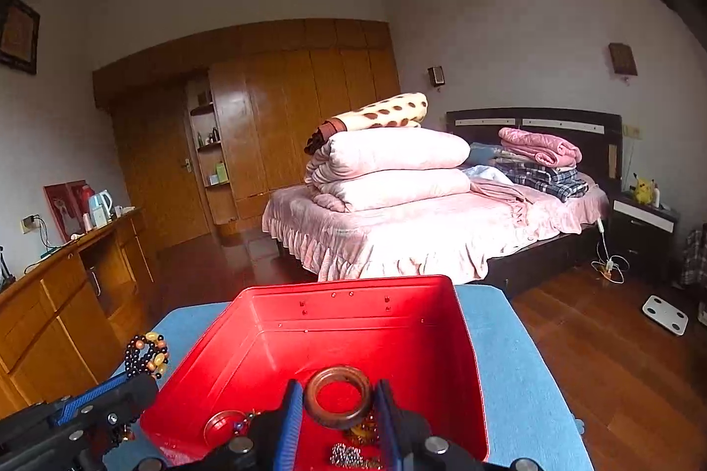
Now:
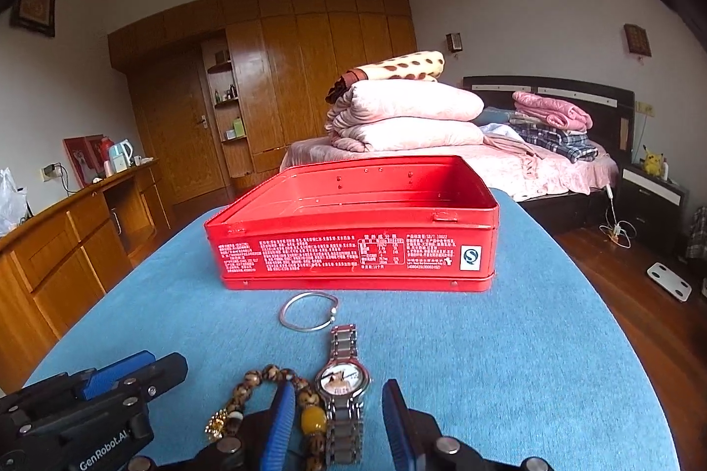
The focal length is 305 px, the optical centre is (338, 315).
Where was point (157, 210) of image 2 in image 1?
[140, 264]
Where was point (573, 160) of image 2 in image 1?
[563, 200]
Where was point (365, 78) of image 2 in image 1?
[344, 129]
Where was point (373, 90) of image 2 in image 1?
[352, 143]
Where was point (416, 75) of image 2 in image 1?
[397, 122]
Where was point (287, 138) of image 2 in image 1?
[270, 182]
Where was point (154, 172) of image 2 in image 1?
[136, 223]
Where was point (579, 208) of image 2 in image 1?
[570, 248]
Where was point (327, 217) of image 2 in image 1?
hidden
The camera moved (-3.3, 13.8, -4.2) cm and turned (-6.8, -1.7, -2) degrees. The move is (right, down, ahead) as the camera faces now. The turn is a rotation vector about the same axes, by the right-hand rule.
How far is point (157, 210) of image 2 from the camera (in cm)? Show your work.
In image 1: (140, 264)
Lens distortion: too large to triangulate
Depth by eye ≈ 186.8 cm
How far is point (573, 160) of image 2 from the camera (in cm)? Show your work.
In image 1: (563, 200)
Lens distortion: too large to triangulate
Depth by eye ≈ 110.9 cm
